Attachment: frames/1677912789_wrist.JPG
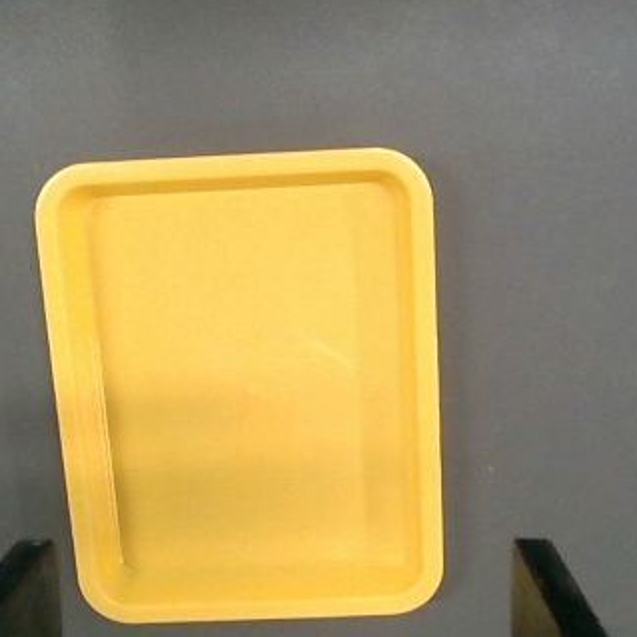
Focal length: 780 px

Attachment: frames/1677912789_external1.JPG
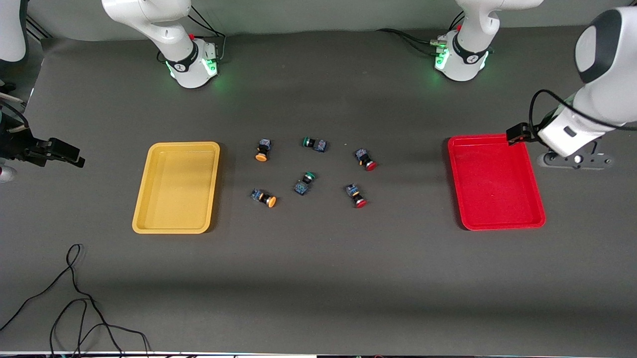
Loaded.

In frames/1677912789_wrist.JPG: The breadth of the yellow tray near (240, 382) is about 26.5 cm.
